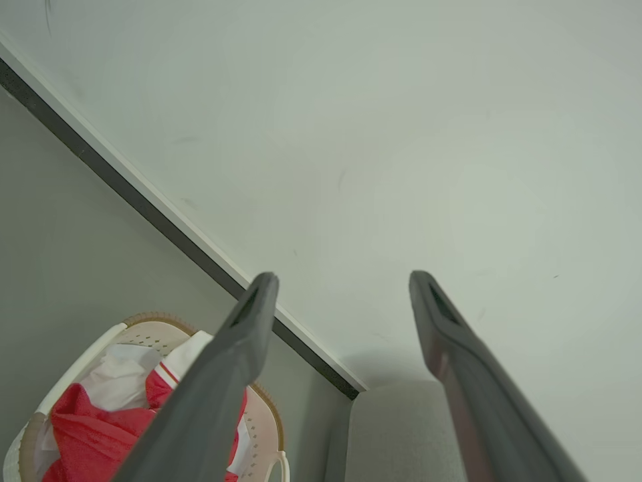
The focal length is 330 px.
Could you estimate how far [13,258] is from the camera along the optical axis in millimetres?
461

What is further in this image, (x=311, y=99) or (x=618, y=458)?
(x=618, y=458)

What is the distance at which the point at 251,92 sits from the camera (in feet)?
1.727

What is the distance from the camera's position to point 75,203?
57.5cm

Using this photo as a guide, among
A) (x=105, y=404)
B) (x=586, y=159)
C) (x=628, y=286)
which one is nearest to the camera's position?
(x=105, y=404)

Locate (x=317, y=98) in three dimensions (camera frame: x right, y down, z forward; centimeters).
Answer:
(-0.4, -22.3, 51.6)

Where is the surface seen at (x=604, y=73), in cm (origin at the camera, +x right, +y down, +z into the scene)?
(40.4, -23.9, 43.9)

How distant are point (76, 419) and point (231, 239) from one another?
40.7 centimetres

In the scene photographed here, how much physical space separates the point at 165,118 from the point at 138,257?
0.257 meters

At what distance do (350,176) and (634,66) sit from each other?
1.436 feet

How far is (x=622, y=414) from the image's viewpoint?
2.661 feet

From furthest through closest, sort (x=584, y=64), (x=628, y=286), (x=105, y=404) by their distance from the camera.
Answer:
(x=628, y=286), (x=584, y=64), (x=105, y=404)

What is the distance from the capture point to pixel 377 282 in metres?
0.688

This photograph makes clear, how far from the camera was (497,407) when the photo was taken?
0.059 m

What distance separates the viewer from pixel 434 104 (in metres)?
0.496

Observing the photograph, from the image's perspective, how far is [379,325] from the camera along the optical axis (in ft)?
2.479

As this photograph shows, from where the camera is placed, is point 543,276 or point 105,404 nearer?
point 105,404

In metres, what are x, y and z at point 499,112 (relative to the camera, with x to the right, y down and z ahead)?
(0.273, -0.196, 0.488)

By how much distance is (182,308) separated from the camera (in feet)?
2.103

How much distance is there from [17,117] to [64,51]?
0.477 feet

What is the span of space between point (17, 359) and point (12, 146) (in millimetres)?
349

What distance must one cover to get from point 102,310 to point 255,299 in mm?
547

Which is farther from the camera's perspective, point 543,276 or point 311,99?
point 543,276
